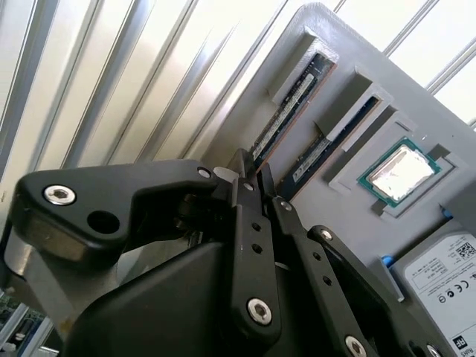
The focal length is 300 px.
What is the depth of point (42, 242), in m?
0.061
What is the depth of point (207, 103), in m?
0.175
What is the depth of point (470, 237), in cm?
18.8
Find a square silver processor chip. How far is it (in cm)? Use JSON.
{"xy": [405, 169], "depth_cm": 17.7}
